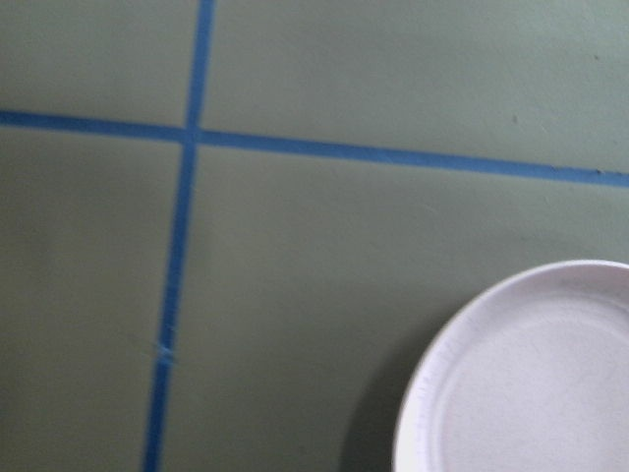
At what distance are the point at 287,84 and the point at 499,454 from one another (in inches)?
10.67

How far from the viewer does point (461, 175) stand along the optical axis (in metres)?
0.298

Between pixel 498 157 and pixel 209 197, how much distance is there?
0.189 m

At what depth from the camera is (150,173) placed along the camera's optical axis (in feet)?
0.932

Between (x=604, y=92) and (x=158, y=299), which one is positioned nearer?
(x=158, y=299)

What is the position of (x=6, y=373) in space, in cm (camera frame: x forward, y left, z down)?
(27.4, 18.6, 8.1)

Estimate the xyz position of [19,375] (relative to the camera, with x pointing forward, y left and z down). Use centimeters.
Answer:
(27.4, 17.8, 8.2)

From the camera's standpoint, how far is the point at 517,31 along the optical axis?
30.4 centimetres

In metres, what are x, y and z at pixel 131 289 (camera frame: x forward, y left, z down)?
(0.281, 0.113, 0.031)

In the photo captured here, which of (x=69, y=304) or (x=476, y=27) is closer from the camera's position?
(x=69, y=304)

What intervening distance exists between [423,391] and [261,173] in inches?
6.46

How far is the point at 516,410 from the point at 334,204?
0.175m

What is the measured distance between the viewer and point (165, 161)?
0.935 ft

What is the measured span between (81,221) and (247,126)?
0.386 ft

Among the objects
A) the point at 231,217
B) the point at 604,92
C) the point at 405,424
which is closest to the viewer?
the point at 405,424

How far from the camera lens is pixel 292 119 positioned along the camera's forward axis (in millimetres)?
291

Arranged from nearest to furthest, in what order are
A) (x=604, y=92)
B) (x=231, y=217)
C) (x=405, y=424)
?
(x=405, y=424) → (x=231, y=217) → (x=604, y=92)

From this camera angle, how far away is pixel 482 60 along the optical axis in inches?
11.87

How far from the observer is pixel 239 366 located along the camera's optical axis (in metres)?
0.284

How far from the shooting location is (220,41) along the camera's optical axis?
0.290 m

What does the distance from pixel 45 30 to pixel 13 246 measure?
13.5 centimetres

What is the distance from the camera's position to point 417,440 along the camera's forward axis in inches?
10.54
